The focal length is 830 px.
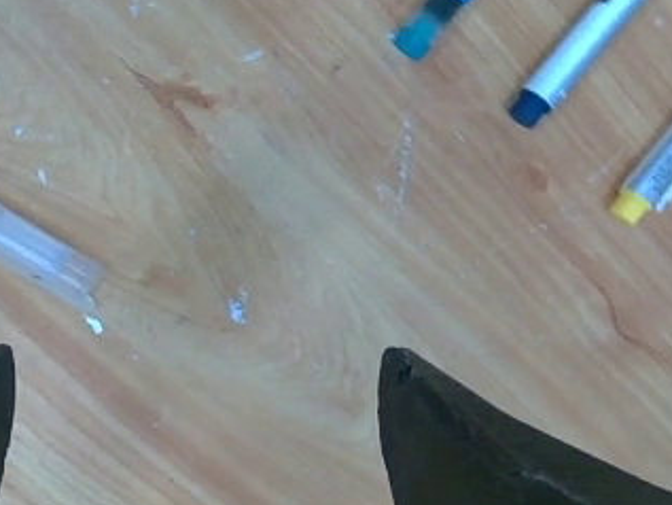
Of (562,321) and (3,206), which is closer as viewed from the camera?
(3,206)

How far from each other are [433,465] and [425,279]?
146mm

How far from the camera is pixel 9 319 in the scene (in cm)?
23.1

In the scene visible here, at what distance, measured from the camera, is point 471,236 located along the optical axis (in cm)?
26.2

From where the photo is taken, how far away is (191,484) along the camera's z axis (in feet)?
0.846

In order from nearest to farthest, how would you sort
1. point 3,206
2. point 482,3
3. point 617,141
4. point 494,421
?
point 494,421, point 3,206, point 482,3, point 617,141

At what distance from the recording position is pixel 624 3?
0.246 metres

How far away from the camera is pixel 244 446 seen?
260 millimetres

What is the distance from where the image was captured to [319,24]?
0.234 m

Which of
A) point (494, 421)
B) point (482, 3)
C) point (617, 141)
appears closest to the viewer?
point (494, 421)

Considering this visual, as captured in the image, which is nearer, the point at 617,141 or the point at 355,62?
the point at 355,62

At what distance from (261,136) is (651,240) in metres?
0.130

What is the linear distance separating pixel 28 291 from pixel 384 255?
0.351ft

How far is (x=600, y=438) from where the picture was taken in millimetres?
292

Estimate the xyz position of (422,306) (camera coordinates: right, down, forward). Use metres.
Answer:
(0.026, 0.017, 0.263)

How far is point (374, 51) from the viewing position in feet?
0.788

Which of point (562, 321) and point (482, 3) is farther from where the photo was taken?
point (562, 321)

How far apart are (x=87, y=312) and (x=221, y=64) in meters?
0.082

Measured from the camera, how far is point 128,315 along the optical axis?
240mm

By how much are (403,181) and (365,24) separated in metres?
0.047

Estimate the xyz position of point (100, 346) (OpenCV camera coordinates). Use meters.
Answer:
(-0.070, 0.028, 0.240)

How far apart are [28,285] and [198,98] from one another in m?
0.073

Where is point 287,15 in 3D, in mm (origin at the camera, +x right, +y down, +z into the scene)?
(-14, -66, 231)
